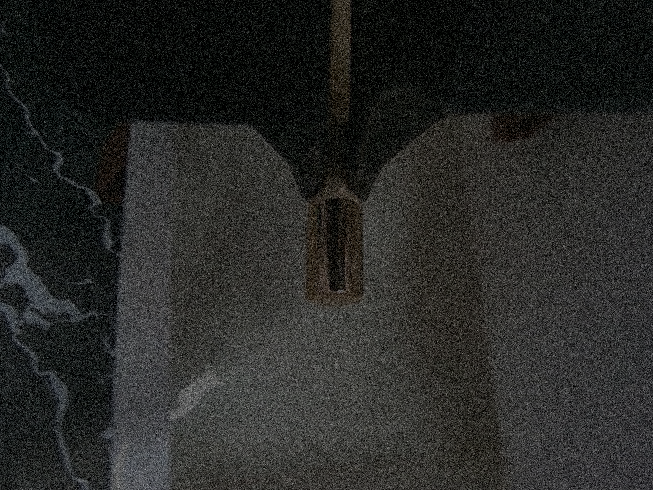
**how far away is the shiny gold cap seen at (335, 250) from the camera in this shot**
About 0.119 m

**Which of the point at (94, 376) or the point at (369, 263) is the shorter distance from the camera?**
The point at (94, 376)

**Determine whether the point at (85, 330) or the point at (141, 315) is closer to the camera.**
The point at (141, 315)

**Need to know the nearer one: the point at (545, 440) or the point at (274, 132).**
The point at (274, 132)

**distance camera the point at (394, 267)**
About 0.233 m

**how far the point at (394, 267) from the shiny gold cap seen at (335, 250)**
About 0.119 m

